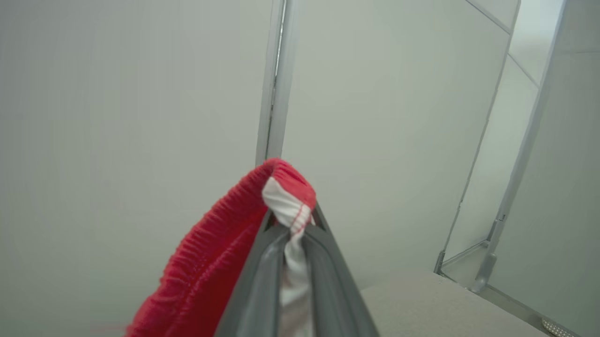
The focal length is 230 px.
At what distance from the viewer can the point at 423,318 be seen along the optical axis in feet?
1.648

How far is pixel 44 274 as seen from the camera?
1.294 feet

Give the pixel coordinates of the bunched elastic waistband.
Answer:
(286,185)

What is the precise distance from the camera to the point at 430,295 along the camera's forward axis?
0.593 meters

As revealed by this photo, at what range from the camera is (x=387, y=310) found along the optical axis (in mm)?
514
